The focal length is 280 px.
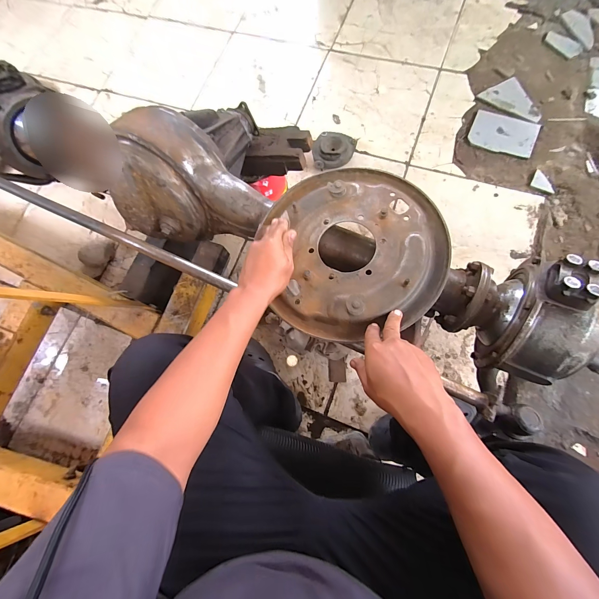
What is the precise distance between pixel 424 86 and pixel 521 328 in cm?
91.7

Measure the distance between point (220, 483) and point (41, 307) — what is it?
0.704m

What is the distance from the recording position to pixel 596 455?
1.974ft

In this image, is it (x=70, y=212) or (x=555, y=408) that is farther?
(x=555, y=408)

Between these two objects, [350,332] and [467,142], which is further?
[467,142]

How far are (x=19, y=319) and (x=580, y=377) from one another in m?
1.347

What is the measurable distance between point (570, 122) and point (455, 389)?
98.2 cm

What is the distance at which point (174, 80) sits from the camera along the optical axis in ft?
3.463

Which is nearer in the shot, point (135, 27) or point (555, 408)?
point (555, 408)

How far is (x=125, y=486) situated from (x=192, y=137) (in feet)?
1.703

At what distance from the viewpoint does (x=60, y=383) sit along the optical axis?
0.783 m

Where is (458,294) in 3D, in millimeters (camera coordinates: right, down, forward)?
(252, -7, 441)

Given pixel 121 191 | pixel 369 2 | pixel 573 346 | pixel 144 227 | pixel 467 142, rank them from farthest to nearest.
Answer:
pixel 369 2, pixel 467 142, pixel 144 227, pixel 121 191, pixel 573 346

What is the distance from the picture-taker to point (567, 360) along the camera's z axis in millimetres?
374

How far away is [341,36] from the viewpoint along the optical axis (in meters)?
0.985

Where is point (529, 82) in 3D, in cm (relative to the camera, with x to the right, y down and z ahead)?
(73.8, -69.4, 89.1)

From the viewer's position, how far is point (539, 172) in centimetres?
81.5

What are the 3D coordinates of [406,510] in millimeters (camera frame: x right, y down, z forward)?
(130, 255, 337)

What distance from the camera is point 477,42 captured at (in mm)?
915

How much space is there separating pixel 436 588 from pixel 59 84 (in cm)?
168.9

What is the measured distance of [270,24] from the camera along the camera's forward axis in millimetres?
1012

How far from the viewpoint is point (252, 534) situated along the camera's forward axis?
318 mm

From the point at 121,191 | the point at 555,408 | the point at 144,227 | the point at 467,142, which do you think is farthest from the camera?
the point at 467,142
